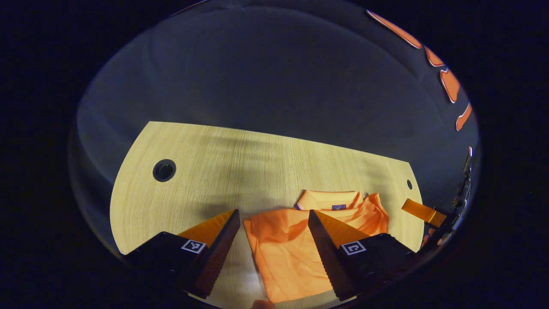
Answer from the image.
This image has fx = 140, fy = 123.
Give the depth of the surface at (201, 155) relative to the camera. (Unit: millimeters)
About 271 millimeters from the camera.
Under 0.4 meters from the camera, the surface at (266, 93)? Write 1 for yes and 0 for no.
1
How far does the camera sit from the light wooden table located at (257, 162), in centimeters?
The light wooden table located at (257, 162) sits about 29.2 centimeters away.
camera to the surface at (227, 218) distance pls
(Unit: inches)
Roughly 4.8 inches.
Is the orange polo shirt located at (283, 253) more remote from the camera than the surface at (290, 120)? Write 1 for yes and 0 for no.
0
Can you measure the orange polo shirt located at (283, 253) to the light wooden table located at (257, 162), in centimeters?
roughly 21.1 centimeters
